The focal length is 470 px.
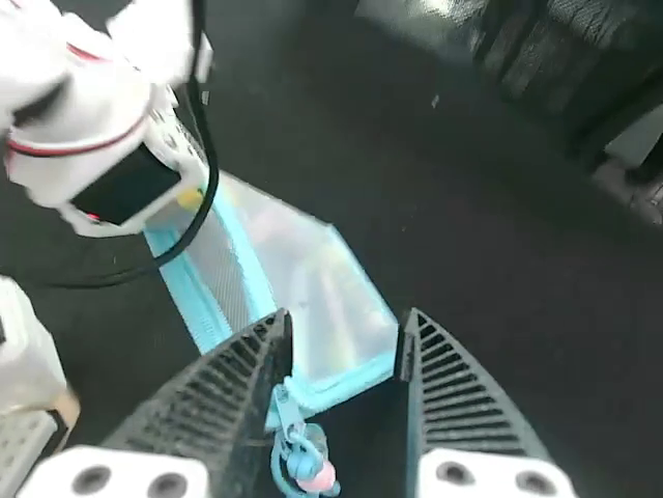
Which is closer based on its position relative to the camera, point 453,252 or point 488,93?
point 453,252

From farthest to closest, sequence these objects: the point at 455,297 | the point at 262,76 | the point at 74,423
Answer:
the point at 262,76 > the point at 455,297 > the point at 74,423

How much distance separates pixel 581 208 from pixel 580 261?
6.3 cm

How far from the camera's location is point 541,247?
1.375ft

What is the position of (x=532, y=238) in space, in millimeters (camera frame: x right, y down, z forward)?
(186, -4, 423)

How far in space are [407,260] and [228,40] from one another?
0.31 m

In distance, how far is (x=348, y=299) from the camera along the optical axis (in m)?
0.36

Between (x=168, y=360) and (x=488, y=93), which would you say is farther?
(x=488, y=93)

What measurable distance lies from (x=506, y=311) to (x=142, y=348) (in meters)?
0.28

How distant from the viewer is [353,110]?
1.567ft

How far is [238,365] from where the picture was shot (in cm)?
10.5

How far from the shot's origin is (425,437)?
0.275ft

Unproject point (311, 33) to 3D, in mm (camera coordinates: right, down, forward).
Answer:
(-16, -235, 533)

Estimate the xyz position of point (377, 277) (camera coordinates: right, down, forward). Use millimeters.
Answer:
(42, 29, 380)

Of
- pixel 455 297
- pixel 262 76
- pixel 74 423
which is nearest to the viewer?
pixel 74 423

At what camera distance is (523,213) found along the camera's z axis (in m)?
0.44

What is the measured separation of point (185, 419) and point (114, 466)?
16mm

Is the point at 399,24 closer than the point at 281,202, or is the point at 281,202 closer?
the point at 281,202

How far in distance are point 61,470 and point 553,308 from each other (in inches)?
15.34

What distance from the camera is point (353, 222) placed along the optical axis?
40.5cm

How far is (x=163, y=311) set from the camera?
340 mm

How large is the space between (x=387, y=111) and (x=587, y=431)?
0.33 m

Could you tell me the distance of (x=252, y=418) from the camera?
0.322ft
